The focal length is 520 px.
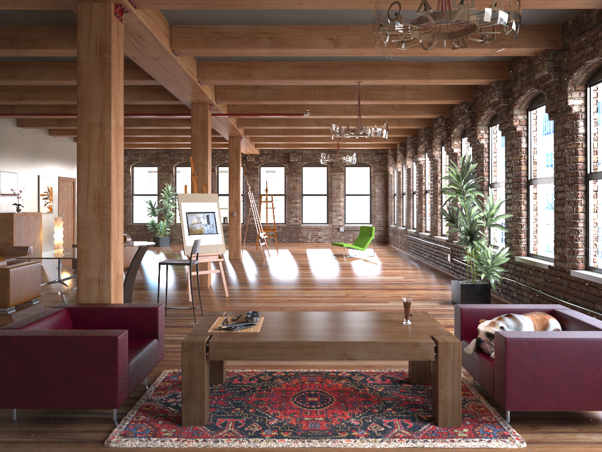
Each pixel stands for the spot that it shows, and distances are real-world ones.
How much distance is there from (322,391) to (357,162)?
576 inches

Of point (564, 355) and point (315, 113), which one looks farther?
point (315, 113)

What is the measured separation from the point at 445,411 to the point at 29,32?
565 centimetres

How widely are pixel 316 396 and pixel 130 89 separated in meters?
6.65

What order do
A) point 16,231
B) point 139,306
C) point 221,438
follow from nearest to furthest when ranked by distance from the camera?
point 221,438 < point 139,306 < point 16,231

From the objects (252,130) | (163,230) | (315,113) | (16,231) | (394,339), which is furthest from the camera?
(163,230)

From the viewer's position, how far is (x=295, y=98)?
8.71 m

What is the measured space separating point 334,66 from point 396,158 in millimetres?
9122

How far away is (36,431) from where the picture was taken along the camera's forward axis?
3.22 meters

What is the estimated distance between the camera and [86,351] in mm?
3190

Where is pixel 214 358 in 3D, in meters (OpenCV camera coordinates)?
(-0.54, 0.97, 3.25)

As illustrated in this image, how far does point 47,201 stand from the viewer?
42.8ft

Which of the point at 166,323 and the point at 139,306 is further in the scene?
the point at 166,323

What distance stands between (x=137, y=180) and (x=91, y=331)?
15540mm

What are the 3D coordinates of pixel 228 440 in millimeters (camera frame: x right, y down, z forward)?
(-423, 1399, 3056)

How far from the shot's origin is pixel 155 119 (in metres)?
11.7

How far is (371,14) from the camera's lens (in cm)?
546

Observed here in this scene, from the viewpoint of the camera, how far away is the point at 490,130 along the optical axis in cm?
854

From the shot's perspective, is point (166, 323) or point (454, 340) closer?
point (454, 340)

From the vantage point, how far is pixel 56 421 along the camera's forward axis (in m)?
3.38

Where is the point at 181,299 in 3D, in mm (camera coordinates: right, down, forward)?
(-1754, 1433, 7673)

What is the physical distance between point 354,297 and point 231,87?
3.98m

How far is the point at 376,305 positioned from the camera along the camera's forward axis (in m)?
7.19
